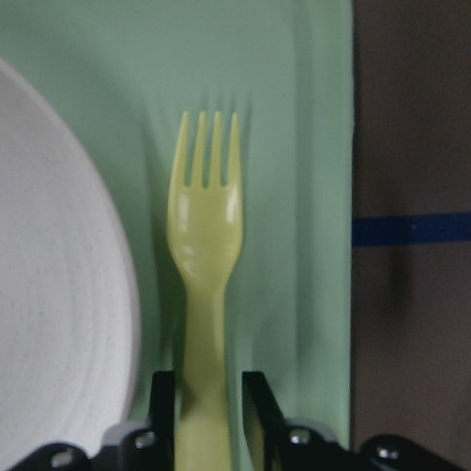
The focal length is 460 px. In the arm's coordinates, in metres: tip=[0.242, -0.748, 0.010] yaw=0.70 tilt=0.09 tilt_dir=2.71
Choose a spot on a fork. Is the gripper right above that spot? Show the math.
Fork: at (203, 203)
Spot straight below the gripper: (207, 401)
Gap right in the picture ≈ 0.001 m
Gap up in the picture ≈ 0.070 m
Picture right, in the arm's axes = (cos(yaw), sin(yaw)) = (cos(0.70), sin(0.70)) = (0.765, 0.644)
Picture up, in the arm's axes = (-sin(yaw), cos(yaw)) = (-0.644, 0.765)
Move = gap right · picture right + gap up · picture up = 0.001 · (0.765, 0.644) + 0.070 · (-0.644, 0.765) = (-0.044, 0.054) m
New position = tip + move = (0.242, -0.748) + (-0.044, 0.054) = (0.198, -0.694) m
Length of the move = √((-0.044)² + 0.054²) = 0.070 m
Lined up (within 0.02 m)? 0.070 ≥ 0.02, so no
